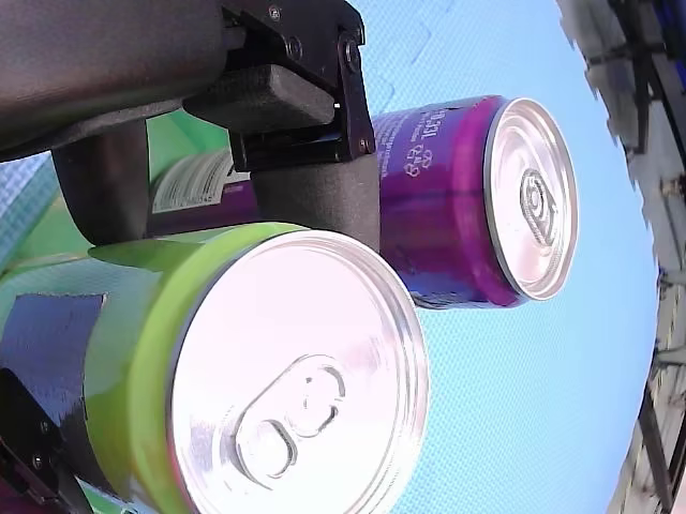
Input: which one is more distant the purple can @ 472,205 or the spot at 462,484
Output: The spot at 462,484
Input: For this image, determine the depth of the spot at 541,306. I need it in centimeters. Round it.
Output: 47 centimeters
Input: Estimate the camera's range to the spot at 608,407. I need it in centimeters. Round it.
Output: 58 centimeters
